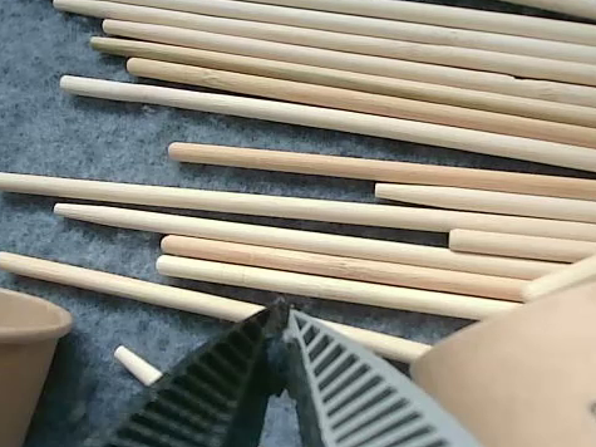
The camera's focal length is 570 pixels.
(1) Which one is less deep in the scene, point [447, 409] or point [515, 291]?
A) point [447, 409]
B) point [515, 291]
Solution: A)
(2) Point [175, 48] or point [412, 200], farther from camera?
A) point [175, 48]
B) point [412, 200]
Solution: A)
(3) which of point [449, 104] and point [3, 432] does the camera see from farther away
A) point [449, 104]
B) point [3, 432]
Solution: A)
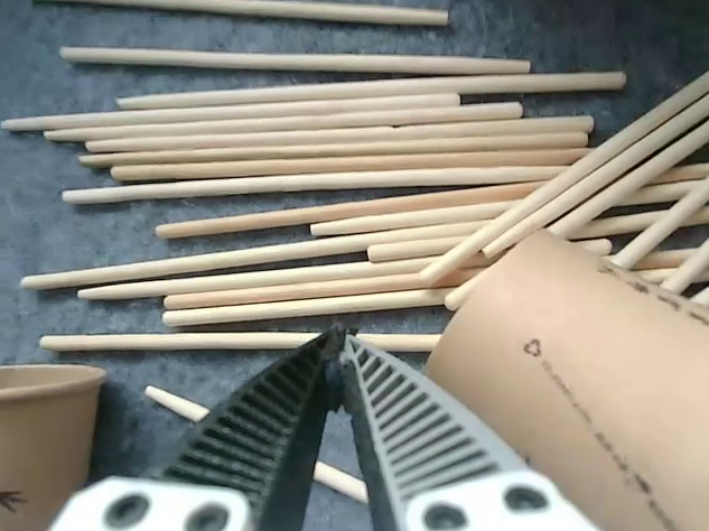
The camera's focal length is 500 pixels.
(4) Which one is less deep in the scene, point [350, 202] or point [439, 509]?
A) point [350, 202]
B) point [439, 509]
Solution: B)
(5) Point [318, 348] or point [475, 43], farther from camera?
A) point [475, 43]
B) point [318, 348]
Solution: A)
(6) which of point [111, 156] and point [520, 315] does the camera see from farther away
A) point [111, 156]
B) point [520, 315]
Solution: A)
